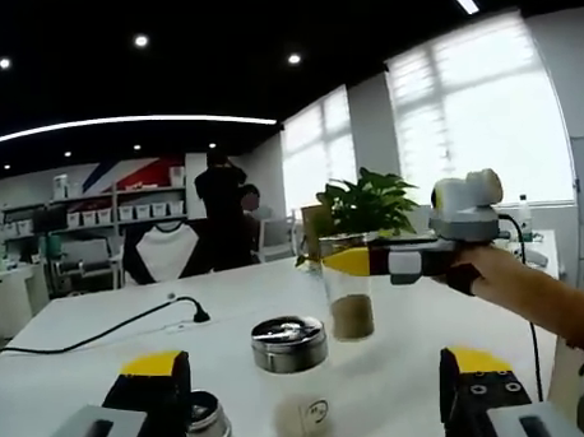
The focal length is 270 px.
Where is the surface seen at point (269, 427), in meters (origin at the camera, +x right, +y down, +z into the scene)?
(-0.027, 0.203, 0.204)

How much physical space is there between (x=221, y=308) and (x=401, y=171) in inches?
96.68

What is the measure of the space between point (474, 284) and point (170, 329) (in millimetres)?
545

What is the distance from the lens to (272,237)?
261.0cm

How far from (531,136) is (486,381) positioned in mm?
2412

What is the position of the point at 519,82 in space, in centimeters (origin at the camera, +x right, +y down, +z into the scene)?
(184.9, -120.6, 141.3)

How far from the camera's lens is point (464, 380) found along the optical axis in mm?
67

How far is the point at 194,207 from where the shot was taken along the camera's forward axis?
4878 millimetres

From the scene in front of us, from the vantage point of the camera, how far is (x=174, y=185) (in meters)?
4.72

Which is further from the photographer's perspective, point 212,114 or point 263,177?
point 263,177

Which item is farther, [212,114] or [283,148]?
[283,148]

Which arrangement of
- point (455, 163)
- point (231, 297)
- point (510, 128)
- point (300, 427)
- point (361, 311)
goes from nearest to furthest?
point (300, 427), point (361, 311), point (231, 297), point (510, 128), point (455, 163)

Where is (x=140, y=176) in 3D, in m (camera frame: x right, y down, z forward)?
(-2.983, -0.858, 4.650)

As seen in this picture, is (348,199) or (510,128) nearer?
(348,199)

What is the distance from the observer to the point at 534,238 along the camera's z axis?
0.87m

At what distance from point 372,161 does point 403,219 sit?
6.911 feet

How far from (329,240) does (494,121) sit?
2359 mm

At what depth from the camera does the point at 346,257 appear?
0.26 metres

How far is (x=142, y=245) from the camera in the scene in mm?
1143

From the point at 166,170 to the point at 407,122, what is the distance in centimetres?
440.6

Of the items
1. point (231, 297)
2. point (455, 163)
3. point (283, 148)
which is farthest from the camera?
point (283, 148)

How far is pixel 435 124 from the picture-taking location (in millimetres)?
2219

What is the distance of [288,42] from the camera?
2.65 metres
